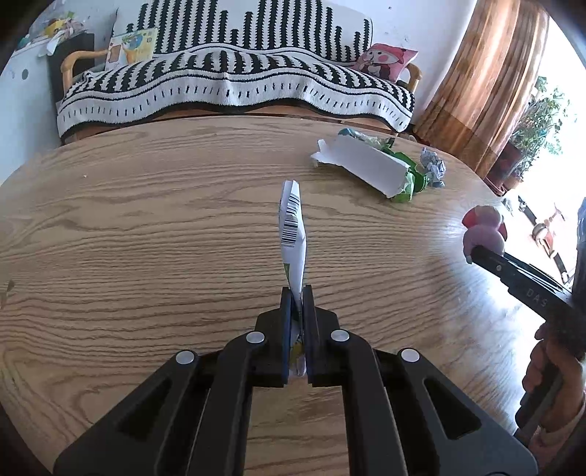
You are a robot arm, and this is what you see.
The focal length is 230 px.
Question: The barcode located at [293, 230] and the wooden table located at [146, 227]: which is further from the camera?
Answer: It would be the wooden table.

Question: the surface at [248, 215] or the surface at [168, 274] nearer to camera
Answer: The surface at [168, 274] is closer.

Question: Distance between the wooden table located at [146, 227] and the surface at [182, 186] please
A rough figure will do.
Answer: Straight line: 2 inches.

